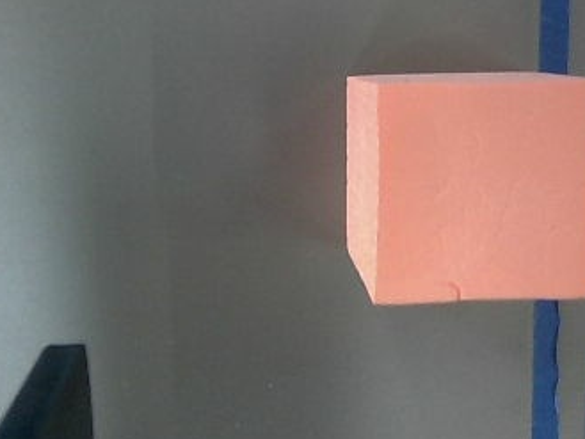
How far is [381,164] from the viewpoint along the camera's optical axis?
22.4 cm

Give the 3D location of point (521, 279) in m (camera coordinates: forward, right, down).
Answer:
(0.232, 0.063, 0.017)

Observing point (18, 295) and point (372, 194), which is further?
point (18, 295)

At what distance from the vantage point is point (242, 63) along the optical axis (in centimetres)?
27.4

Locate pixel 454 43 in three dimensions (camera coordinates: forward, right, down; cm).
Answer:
(27.6, 5.4, -5.9)

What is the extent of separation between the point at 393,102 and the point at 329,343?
4.23 inches

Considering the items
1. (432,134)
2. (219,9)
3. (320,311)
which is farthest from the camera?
(320,311)

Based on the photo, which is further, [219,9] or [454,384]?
[454,384]

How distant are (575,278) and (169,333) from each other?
0.450 feet

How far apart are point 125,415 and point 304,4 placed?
15.6 centimetres

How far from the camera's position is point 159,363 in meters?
0.295

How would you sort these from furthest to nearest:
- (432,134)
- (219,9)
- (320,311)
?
1. (320,311)
2. (219,9)
3. (432,134)

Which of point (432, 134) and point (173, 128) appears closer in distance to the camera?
point (432, 134)

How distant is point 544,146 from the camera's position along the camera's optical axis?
8.81 inches

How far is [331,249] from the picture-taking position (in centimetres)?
29.0

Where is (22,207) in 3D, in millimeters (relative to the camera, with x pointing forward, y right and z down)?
(281, -92, -4)

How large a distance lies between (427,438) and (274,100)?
13.4 centimetres

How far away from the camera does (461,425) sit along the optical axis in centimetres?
30.6

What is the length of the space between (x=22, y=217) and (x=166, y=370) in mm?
73

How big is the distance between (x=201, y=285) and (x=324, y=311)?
0.144ft

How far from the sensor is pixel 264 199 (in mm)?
284

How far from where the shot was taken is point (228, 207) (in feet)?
0.933

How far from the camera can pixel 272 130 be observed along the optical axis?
27.9cm
